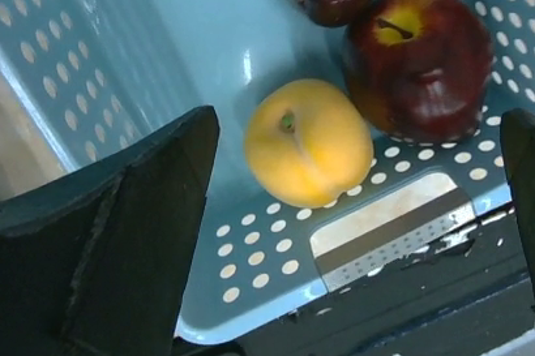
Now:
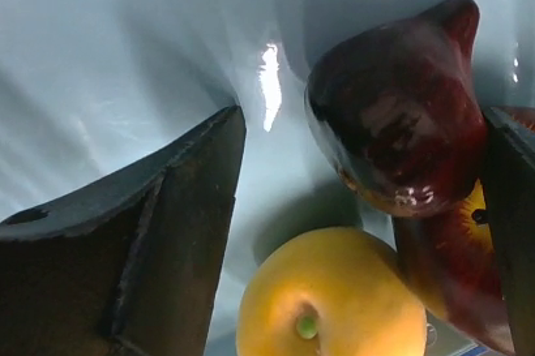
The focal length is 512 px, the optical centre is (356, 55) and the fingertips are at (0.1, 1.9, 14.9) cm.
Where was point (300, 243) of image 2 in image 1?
[286, 85]
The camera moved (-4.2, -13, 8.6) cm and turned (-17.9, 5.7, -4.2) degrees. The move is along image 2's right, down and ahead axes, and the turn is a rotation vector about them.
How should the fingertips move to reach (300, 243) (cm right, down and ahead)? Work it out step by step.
Match in image 1: (286, 85)
Lens distortion: small
With the camera's turn undone = (286, 85) rotated by (17.9, -5.7, 4.2) degrees = (234, -86)
Shift in y = -86 - 243 = -329 px
Pixels from centre = -86 - 55 = -141 px
Depth = (focal length * move down - pixels from centre * move ahead) / shift = (512 * (-13) - (-141) * 8.6) / (-329) = (-6656 - (-1212.6)) / (-329) = -5443.4 / (-329) = 16.5 cm
Right of the camera = (x - centre x) * depth / focal length = (300 - 356) * 16.5 / 512 = -1.8 cm
Down from the camera = (y - centre y) * depth / focal length = (243 - 55) * 16.5 / 512 = 6.1 cm
From the fingertips = (right, down, depth) - fingertips = (-1.8, 6.1, 16.5) - (0.1, 1.9, 14.9) = (-1.9, 4.2, 1.6) cm
Between the fingers? no
